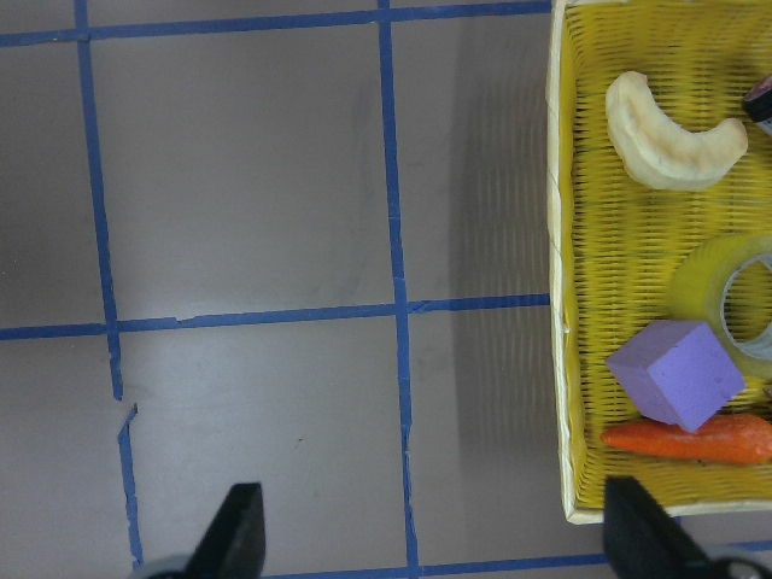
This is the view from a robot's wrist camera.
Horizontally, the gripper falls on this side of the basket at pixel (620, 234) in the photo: left
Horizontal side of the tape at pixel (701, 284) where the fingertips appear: left
